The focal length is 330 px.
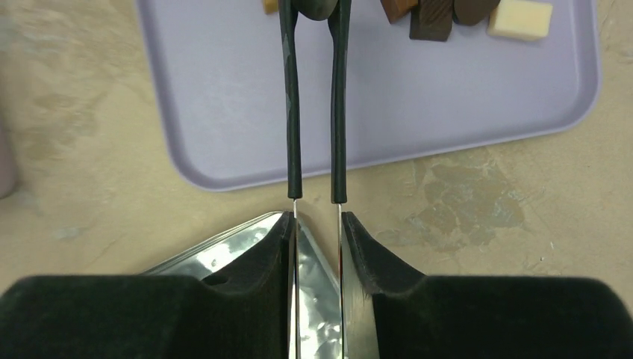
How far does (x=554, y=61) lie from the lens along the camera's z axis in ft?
0.760

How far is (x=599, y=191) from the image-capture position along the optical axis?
246mm

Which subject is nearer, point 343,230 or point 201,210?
point 343,230

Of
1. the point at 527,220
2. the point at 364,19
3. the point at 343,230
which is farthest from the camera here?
the point at 527,220

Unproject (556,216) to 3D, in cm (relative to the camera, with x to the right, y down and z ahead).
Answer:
(18.0, 2.4, 24.8)

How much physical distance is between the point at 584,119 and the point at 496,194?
0.282 ft

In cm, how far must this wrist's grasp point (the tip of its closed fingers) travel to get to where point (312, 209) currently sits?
9.4

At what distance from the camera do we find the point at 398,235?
0.247 metres

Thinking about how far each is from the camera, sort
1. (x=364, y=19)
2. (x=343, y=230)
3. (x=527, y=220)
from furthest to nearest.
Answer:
(x=527, y=220) > (x=364, y=19) > (x=343, y=230)

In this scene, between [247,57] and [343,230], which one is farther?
[247,57]

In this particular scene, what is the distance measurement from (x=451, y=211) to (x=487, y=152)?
0.166ft

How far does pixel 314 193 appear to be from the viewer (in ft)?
0.794

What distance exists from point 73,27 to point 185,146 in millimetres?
113

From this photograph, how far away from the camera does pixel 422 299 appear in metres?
0.040

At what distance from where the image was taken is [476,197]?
245mm

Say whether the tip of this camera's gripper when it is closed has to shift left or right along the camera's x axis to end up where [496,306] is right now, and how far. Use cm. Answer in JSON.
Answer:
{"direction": "right", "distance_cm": 1.9}

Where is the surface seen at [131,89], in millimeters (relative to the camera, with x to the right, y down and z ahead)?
(-138, -69, 231)

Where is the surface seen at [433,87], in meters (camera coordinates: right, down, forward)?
(0.080, -0.070, 0.233)

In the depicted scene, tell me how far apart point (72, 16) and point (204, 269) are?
20.2 cm

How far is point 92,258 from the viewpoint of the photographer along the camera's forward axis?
24.3 cm

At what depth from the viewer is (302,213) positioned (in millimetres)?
243

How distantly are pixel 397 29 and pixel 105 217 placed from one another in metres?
0.254

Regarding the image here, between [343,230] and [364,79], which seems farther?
[364,79]

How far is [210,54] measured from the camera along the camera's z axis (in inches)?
8.97

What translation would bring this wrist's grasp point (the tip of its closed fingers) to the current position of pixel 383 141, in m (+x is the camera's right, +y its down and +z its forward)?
(0.046, -0.047, 0.086)

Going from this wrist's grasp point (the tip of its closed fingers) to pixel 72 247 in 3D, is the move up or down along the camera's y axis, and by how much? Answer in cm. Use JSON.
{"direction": "down", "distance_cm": 3.2}

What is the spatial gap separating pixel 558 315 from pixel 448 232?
9.02 inches
